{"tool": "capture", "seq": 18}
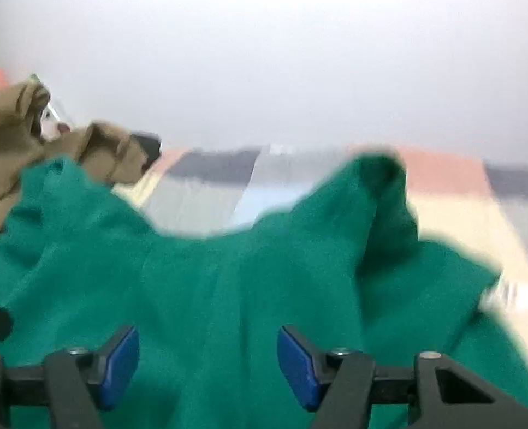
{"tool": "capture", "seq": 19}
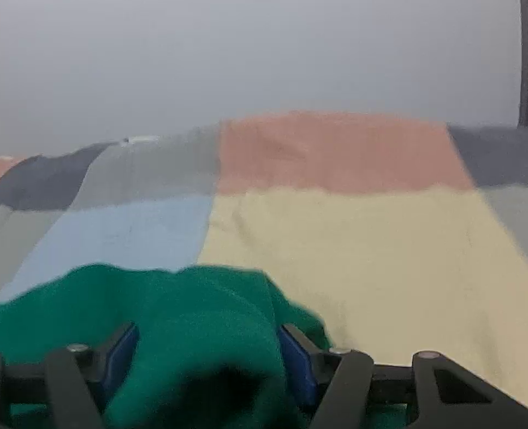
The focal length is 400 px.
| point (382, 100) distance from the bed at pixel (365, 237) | 1.28 m |
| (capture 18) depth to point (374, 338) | 0.27 m |
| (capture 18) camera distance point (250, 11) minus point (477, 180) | 0.94 m |
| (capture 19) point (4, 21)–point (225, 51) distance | 0.90 m |
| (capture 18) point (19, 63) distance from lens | 1.76 m |
